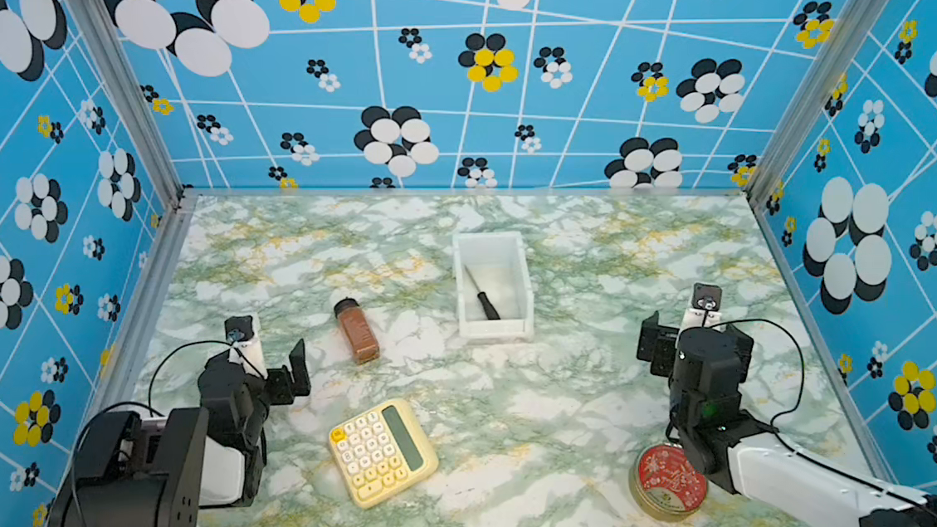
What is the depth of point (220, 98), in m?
1.099
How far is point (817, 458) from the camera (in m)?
0.564
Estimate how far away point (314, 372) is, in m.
0.978
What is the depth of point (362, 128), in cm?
116.0
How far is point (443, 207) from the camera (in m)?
1.209
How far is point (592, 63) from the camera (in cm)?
105.4
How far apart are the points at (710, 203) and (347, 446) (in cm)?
83.7
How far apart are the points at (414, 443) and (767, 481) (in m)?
0.453
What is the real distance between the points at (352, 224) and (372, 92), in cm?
25.3
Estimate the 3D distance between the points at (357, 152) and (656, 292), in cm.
61.1
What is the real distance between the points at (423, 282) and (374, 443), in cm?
31.1
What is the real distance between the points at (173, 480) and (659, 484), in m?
0.642
